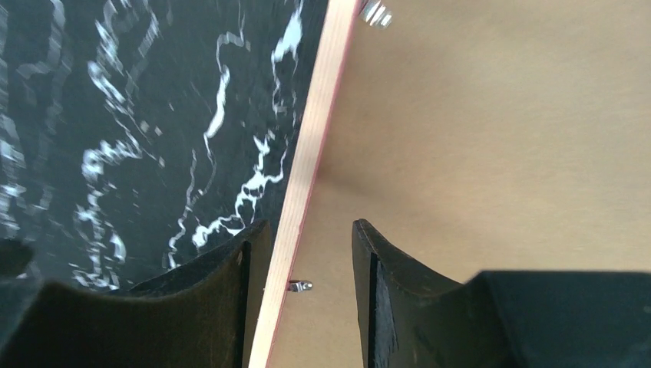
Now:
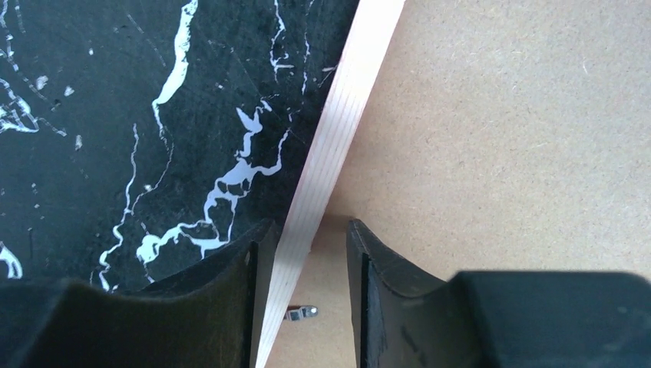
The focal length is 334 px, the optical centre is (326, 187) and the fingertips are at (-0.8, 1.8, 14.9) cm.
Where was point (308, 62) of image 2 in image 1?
[295, 106]
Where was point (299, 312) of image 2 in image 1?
[297, 285]
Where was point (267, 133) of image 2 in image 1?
[273, 153]
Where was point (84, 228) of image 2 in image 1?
[162, 221]
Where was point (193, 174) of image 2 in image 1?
[228, 182]
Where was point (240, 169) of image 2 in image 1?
[257, 178]
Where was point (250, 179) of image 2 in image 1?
[264, 185]
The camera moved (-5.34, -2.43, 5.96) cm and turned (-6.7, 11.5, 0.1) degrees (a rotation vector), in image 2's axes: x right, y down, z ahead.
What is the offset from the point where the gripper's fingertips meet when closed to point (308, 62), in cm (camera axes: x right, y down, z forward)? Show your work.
Match in image 1: (295, 106)
Lens distortion: small
Corrected for the turn = (295, 106) rotated by (6.7, -11.5, -0.1) degrees = (222, 59)
Shift in x = 222 - 308 = -86 px
Pixels from centre = 222 - 326 = -104 px
Depth = (focal length * move right - pixels from centre * move ahead) / shift = (334 * (-5.34) - (-104) * 5.96) / (-86) = (-1783.56 - (-619.84)) / (-86) = -1163.72 / (-86) = 13.5 cm
Right of the camera = (x - centre x) * depth / focal length = (308 - 326) * 13.5 / 334 = -0.7 cm
Down from the camera = (y - centre y) * depth / focal length = (62 - 187) * 13.5 / 334 = -5.1 cm
Offset = (right, down, depth) - fingertips = (-0.7, -5.1, 13.5) - (-0.8, 1.8, 14.9) = (0.1, -6.9, -1.4) cm
Between the fingers? no
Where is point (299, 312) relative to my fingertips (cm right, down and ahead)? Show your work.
Match in image 1: (297, 285)
Lens distortion: small
Corrected for the turn = (297, 285) rotated by (6.7, -11.5, -0.1) degrees = (229, 247)
Shift in x = 229 - 299 = -70 px
Pixels from centre = 229 - 326 = -97 px
Depth = (focal length * move right - pixels from centre * move ahead) / shift = (334 * (-5.34) - (-97) * 5.96) / (-70) = (-1783.56 - (-578.12)) / (-70) = -1205.44 / (-70) = 17.2 cm
Right of the camera = (x - centre x) * depth / focal length = (299 - 326) * 17.2 / 334 = -1.4 cm
Down from the camera = (y - centre y) * depth / focal length = (312 - 187) * 17.2 / 334 = 6.4 cm
Offset = (right, down, depth) - fingertips = (-1.4, 6.4, 17.2) - (-0.8, 1.8, 14.9) = (-0.6, 4.6, 2.3) cm
Between the fingers? no
